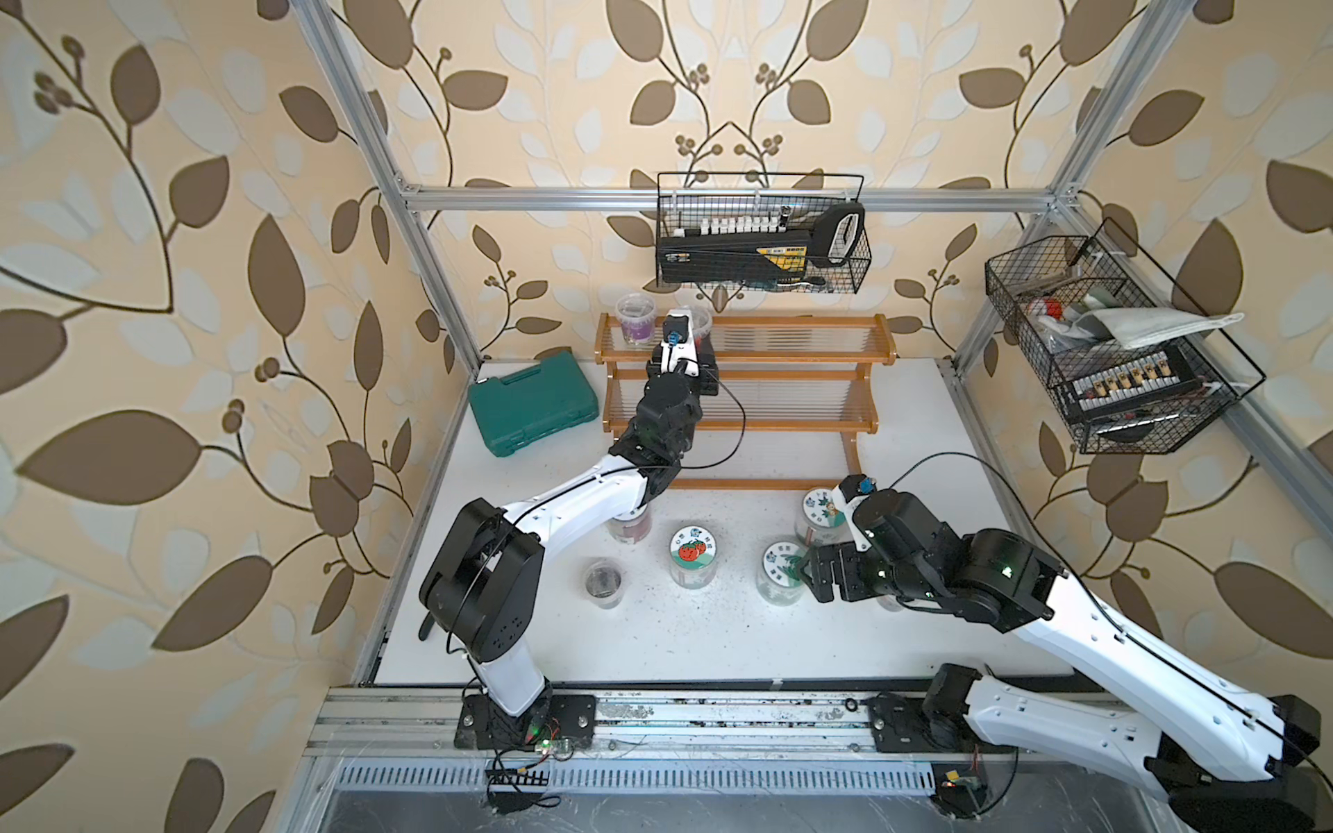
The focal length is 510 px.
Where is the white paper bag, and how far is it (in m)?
(1133, 327), 0.649 m
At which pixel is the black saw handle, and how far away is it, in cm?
(830, 216), 84.0 cm
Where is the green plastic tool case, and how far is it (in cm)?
(533, 405), 111.5 cm
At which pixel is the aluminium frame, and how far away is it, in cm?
(405, 205), 93.7 cm
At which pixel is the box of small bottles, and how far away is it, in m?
(1161, 376), 0.662 m
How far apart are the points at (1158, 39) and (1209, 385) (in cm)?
51.1
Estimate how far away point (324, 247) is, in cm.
77.3
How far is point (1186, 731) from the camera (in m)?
0.411
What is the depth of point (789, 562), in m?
0.827
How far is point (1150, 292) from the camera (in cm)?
74.7
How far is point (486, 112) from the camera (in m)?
0.839
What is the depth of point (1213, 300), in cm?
66.5
